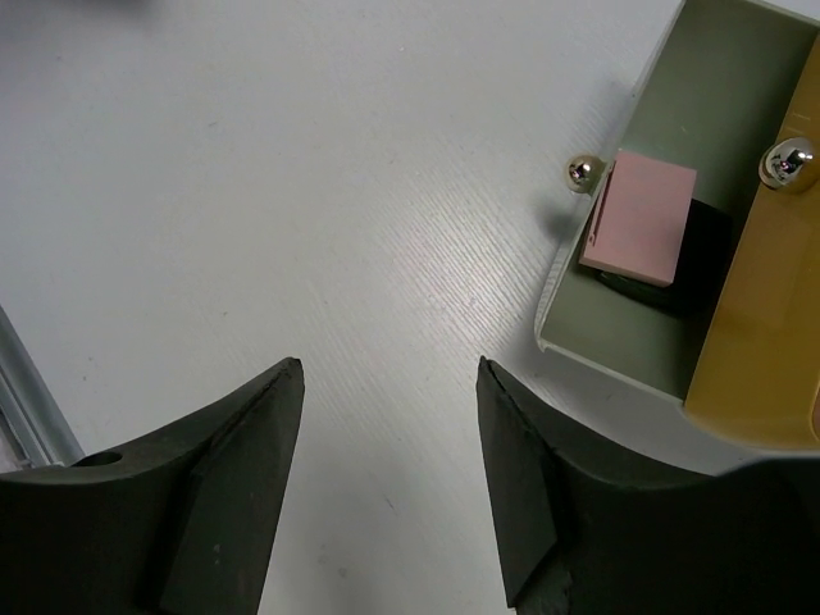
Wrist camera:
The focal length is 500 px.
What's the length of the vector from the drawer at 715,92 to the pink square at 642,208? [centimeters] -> 7.7cm
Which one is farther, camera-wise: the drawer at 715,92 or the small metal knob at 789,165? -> the drawer
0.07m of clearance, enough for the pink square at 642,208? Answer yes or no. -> yes
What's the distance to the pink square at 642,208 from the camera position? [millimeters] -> 289mm
